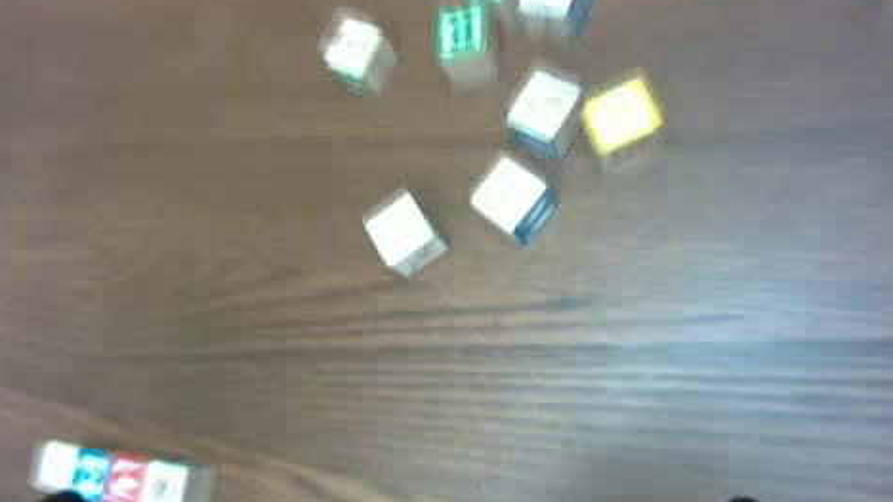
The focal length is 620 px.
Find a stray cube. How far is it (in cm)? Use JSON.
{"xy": [409, 243], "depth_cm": 34.3}
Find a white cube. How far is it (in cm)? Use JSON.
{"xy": [357, 52], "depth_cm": 38.2}
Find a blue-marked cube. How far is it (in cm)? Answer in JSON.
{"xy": [544, 109], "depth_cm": 32.5}
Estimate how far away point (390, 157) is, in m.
0.392
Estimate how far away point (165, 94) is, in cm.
48.5
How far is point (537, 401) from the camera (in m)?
0.327
